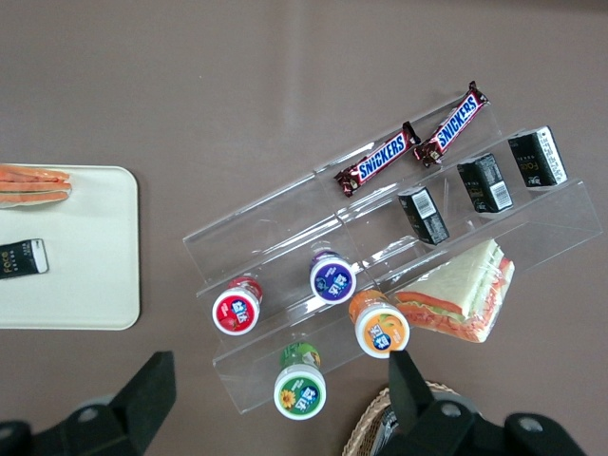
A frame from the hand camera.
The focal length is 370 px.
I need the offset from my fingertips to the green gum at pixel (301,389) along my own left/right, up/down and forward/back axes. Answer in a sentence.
To touch the green gum at pixel (301,389), the robot must shift its gripper 0.002 m to the right, 0.143 m down and 0.210 m forward.
